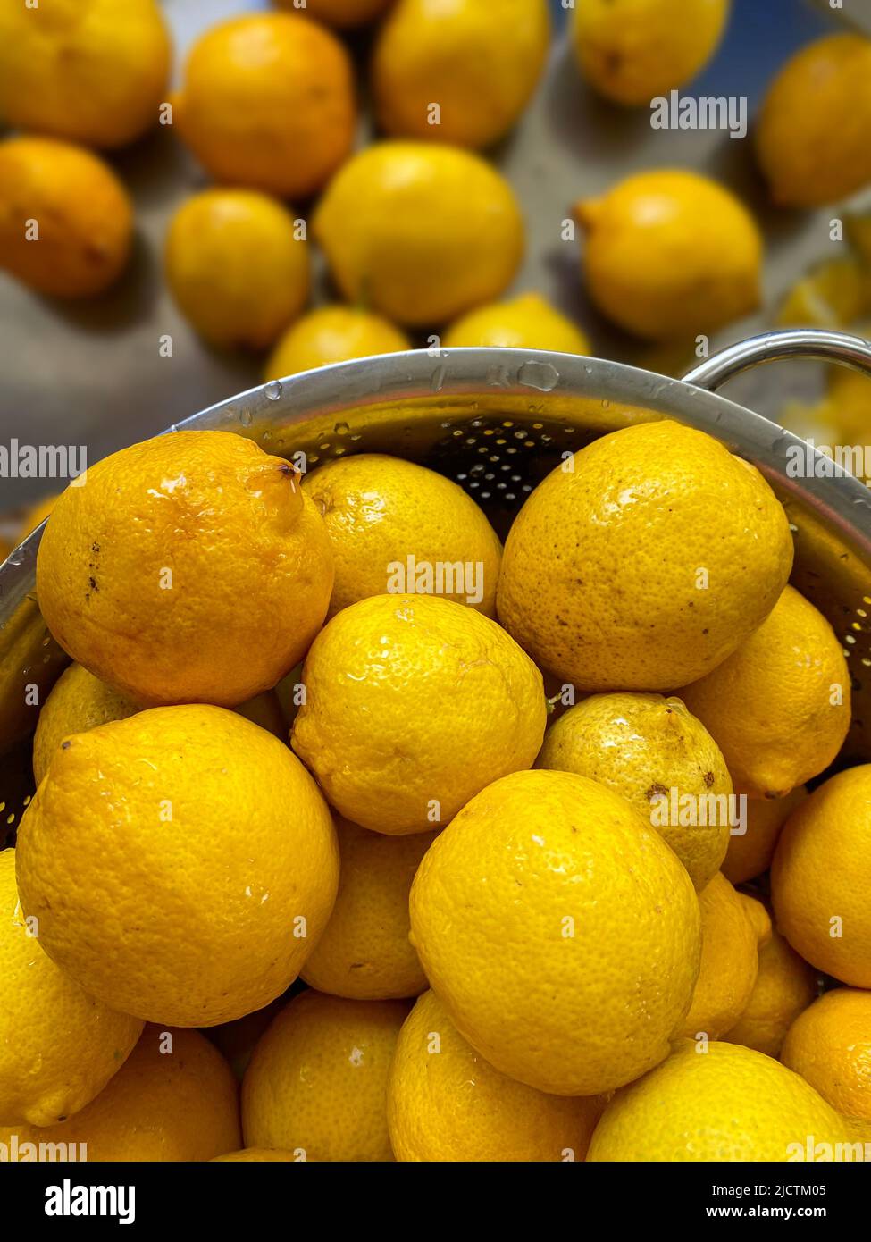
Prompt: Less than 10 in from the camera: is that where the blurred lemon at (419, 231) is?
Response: No

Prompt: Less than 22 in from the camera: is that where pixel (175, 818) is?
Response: Yes

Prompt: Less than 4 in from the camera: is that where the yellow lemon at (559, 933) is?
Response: No

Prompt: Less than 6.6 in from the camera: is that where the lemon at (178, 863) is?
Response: No

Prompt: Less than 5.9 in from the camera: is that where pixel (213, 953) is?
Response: No

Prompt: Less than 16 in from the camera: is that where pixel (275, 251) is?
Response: No

